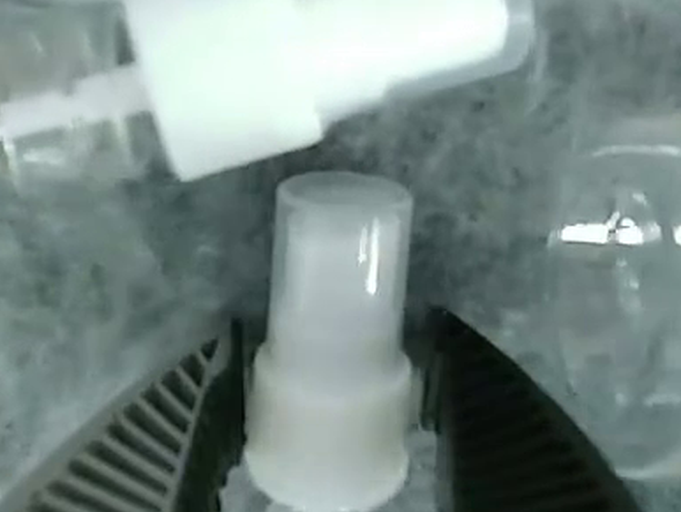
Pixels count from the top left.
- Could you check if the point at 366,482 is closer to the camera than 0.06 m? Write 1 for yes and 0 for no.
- 0
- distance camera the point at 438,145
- I'd say 0.110 m.
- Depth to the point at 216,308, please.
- Approximately 0.121 m.
